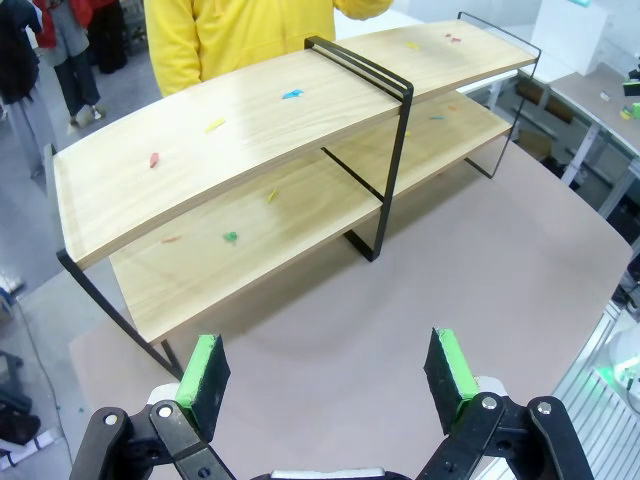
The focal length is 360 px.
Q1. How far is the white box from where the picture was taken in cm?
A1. 145.3

